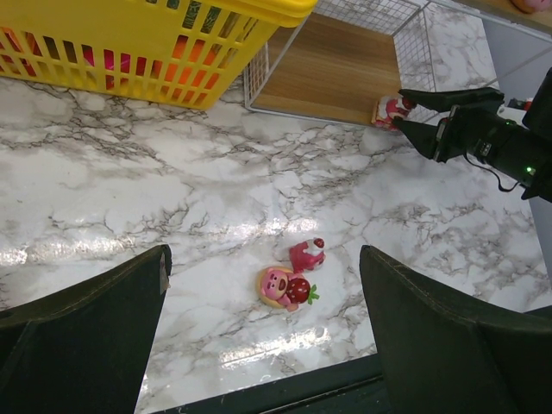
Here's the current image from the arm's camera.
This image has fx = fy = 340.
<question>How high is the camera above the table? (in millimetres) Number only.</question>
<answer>423</answer>
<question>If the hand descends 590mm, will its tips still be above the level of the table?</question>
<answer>No</answer>
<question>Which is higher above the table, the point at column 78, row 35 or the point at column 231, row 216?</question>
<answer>point at column 78, row 35</answer>
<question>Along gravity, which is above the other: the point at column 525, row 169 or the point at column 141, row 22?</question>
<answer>point at column 525, row 169</answer>
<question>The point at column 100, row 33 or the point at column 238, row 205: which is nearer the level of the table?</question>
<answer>point at column 238, row 205</answer>
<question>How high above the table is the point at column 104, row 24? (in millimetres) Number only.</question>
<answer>147</answer>
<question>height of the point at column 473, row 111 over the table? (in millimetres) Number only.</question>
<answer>164</answer>
